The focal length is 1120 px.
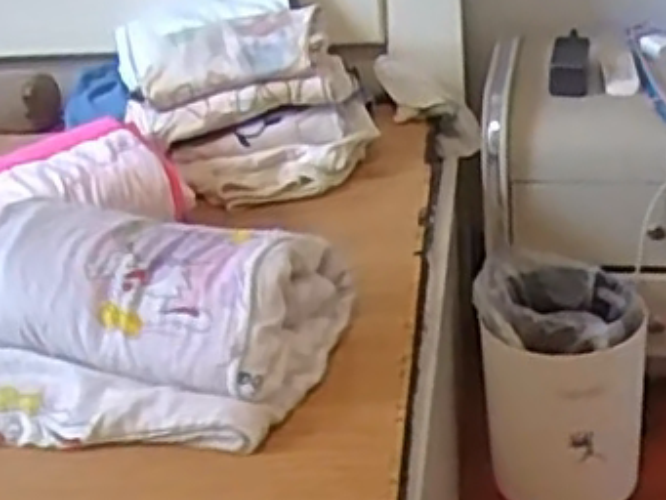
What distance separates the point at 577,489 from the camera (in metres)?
1.414

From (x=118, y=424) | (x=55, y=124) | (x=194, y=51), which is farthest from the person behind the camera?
(x=55, y=124)

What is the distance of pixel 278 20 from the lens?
1.552 metres

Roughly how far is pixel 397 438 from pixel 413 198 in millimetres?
504

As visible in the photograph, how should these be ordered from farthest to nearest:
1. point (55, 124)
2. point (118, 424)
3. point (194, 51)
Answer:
1. point (55, 124)
2. point (194, 51)
3. point (118, 424)

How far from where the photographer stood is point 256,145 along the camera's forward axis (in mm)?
1486

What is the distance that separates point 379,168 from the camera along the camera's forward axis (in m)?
1.521

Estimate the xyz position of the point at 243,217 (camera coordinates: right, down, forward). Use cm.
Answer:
(-11.4, -4.3, 144.9)

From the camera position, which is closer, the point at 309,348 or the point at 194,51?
the point at 309,348

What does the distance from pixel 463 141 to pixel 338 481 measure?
0.855m

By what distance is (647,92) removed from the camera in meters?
1.603

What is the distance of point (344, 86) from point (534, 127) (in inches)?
10.86

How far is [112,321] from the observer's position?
1.017m

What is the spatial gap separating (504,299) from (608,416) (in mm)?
192

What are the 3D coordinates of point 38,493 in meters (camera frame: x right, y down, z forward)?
(-0.247, 0.203, 0.974)

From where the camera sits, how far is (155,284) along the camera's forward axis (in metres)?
1.039

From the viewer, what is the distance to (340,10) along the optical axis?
1942mm

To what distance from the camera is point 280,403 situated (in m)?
0.997

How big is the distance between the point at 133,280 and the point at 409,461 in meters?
0.306

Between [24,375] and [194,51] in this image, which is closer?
[24,375]

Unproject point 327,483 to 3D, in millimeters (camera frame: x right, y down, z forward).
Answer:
(-3, 185, 908)

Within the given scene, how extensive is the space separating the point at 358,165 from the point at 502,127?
21.7cm
